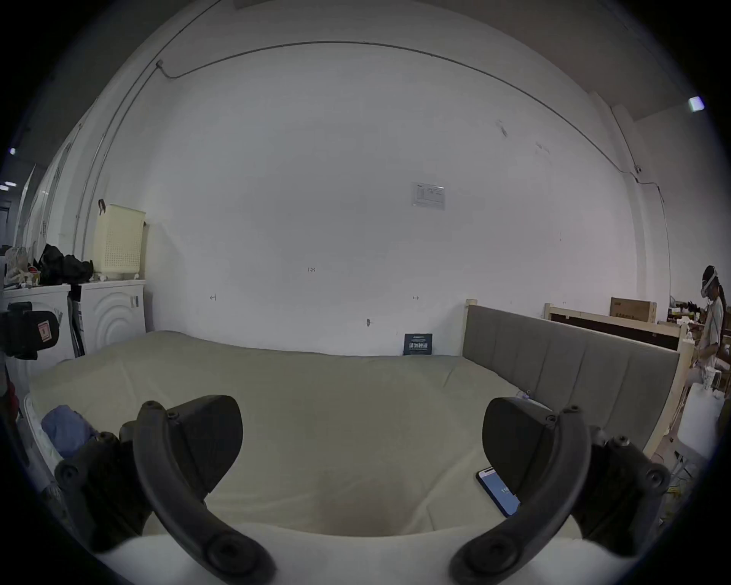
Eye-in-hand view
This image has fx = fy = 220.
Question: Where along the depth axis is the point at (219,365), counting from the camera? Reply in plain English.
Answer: From where the picture was taken, the point at (219,365) is about 0.80 metres away.

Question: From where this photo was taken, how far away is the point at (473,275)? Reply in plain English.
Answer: Measured from the camera, the point at (473,275) is 1.28 metres away.

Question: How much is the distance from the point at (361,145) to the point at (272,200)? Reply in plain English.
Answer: The distance of the point at (361,145) from the point at (272,200) is about 0.66 metres.

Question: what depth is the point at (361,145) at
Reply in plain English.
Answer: Measured from the camera, the point at (361,145) is 1.17 metres away.

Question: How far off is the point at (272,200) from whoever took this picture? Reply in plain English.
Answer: The point at (272,200) lies at roughly 1.15 metres from the camera.

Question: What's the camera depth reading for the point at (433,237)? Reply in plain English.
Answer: The picture puts the point at (433,237) at a depth of 1.24 metres.

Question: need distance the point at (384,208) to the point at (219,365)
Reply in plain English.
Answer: distance from the point at (384,208) to the point at (219,365) is roughly 1.20 metres

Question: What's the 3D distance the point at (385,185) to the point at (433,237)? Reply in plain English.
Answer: Measured point to point, the point at (385,185) and the point at (433,237) are 0.43 metres apart.

